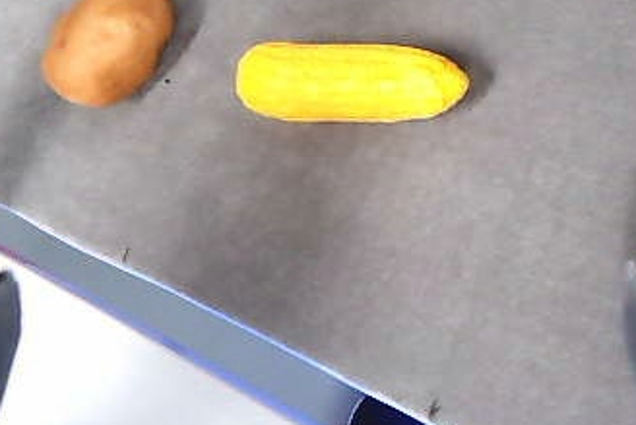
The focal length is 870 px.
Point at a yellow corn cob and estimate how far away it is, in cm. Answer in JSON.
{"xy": [299, 82], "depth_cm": 46.0}
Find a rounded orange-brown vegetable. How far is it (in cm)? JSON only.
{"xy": [109, 39], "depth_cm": 52.8}
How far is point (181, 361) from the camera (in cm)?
50.2
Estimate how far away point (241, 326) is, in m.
0.488
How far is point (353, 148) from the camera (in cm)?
48.1
